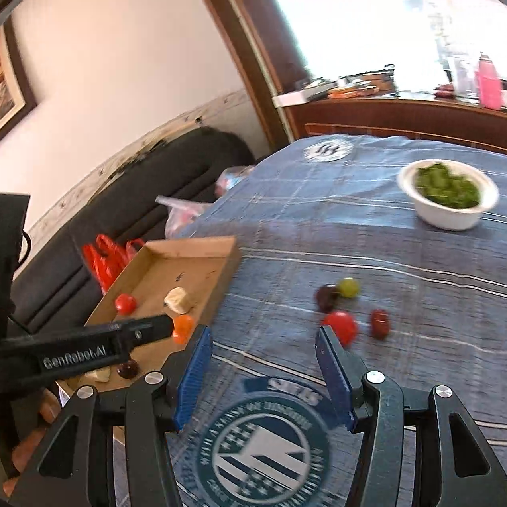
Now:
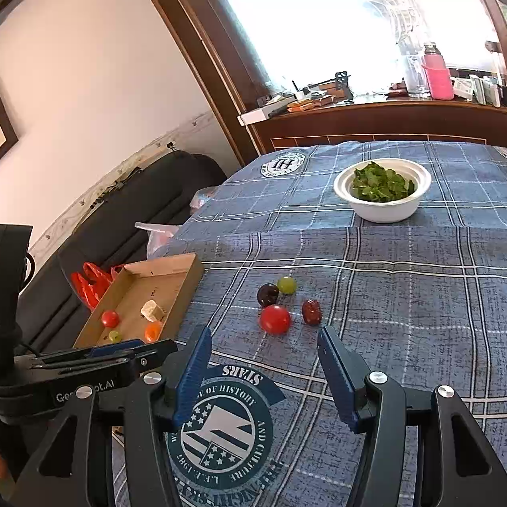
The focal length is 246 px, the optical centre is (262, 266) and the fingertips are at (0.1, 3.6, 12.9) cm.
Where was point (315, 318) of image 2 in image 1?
[383, 331]
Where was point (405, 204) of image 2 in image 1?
[473, 214]
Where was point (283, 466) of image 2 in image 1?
[340, 498]
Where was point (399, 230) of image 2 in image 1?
[464, 240]
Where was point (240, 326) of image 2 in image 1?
[291, 331]
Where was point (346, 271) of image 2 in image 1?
[413, 278]
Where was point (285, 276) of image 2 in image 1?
[346, 277]
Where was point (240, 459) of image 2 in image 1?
[288, 489]
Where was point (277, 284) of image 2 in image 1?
[338, 285]
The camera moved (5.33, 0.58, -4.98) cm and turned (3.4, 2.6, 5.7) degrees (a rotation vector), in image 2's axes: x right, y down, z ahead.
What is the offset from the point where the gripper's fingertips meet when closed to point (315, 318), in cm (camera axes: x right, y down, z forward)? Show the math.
Same point in image 1: (383, 331)
Lens distortion: too large to triangulate
Estimated depth ≈ 25.2 cm
Right of the camera ≈ 5.5 cm
Down from the camera ≈ 5.5 cm
From the fingertips = (right, down, depth) − fingertips = (5.5, 5.5, 25.2) − (0.1, 3.6, 12.9) = (5.4, 1.9, 12.3) cm
Would the fingertips close on that exact spot? no
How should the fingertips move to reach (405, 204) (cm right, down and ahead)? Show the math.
Same point in image 1: (473, 214)
Lens distortion: too large to triangulate
Estimated depth ≈ 27.7 cm
Right of the camera ≈ 18.8 cm
Down from the camera ≈ -8.2 cm
From the fingertips = (right, down, depth) − fingertips = (18.8, -8.2, 27.7) − (0.1, 3.6, 12.9) = (18.7, -11.8, 14.8) cm
Would the fingertips close on that exact spot? no
